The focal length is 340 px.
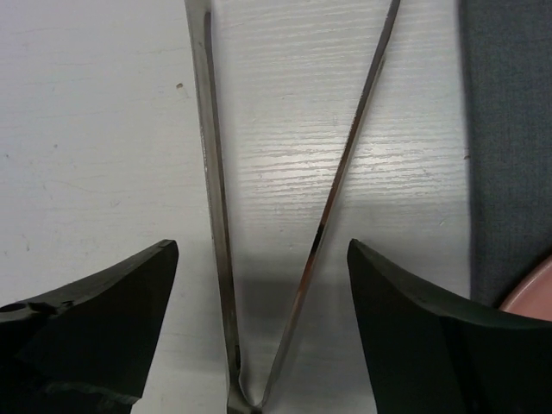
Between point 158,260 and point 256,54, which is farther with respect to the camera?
point 256,54

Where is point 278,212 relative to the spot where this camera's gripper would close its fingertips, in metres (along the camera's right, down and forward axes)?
(0.007, -0.016, 0.027)

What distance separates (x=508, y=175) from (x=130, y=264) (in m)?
0.161

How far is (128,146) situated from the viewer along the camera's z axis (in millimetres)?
194

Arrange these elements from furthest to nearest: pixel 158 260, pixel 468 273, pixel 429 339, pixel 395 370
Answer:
pixel 468 273 → pixel 158 260 → pixel 395 370 → pixel 429 339

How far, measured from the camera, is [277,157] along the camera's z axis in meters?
0.176

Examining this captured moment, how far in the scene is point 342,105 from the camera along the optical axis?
168mm

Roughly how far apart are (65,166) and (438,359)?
218 millimetres

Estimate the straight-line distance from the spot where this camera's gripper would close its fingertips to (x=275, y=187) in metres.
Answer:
0.040

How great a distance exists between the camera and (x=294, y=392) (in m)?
0.177

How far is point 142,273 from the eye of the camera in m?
0.114

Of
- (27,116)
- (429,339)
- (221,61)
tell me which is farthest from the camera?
(27,116)

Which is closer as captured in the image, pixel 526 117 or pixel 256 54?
pixel 526 117

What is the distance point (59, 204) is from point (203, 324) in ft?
0.379

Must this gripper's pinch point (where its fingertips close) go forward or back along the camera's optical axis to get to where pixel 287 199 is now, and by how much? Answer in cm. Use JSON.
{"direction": "forward", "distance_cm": 2.6}

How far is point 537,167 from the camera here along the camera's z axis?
0.484ft

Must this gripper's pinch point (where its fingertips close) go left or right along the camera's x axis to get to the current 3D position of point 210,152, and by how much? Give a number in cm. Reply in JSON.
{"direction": "left", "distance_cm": 3.0}

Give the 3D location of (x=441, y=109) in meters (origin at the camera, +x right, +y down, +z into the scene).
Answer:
(0.078, -0.048, 0.159)

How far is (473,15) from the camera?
6.01 inches

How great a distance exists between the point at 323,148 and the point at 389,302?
92mm

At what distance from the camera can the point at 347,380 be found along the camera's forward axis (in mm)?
171

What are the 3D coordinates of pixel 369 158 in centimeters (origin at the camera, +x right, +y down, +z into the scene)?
(4.6, -2.7, 16.6)

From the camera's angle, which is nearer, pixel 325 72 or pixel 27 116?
pixel 325 72

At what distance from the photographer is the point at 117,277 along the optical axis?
0.100 metres

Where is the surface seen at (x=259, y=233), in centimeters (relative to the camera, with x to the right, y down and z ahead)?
(-0.9, 1.1, 17.9)

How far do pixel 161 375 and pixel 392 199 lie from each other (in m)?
0.161

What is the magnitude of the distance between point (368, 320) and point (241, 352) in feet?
0.291
